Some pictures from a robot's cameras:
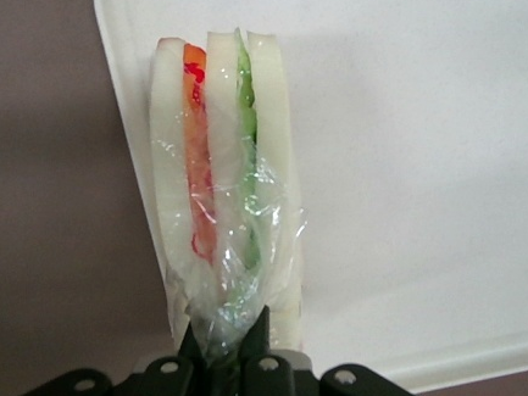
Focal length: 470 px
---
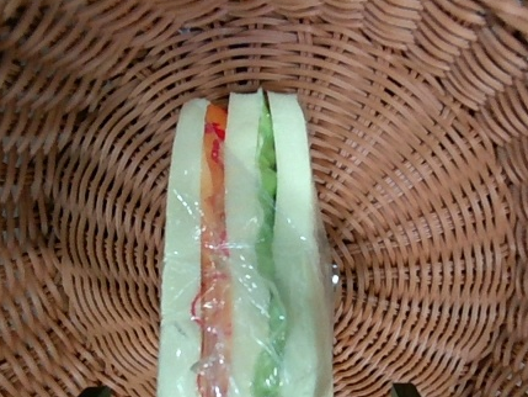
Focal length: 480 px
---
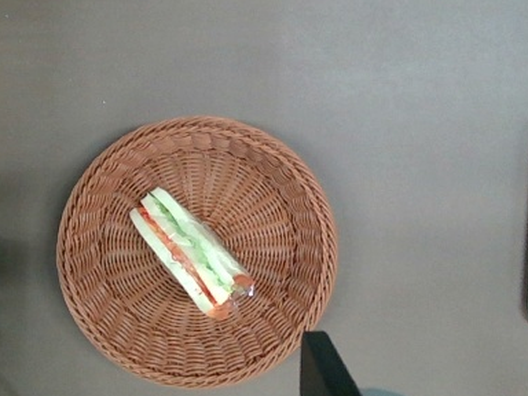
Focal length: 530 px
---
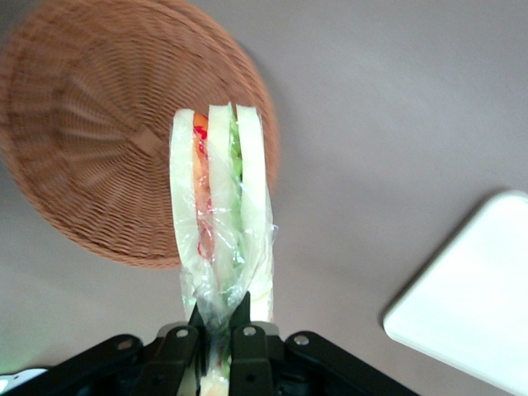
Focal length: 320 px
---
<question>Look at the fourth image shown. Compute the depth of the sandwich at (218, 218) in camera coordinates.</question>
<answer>13.3 centimetres</answer>
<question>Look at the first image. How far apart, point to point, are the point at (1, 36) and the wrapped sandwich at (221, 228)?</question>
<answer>16.1 centimetres</answer>
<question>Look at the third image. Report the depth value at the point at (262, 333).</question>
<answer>60.8 centimetres</answer>
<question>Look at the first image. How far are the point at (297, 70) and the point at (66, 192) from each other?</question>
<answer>13.1 centimetres</answer>
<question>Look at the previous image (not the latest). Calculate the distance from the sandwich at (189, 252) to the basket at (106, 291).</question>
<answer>13.5 centimetres</answer>
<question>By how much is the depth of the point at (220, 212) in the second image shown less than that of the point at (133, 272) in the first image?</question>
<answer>10.4 centimetres</answer>
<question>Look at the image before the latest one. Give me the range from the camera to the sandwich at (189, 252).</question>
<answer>51.6 centimetres</answer>
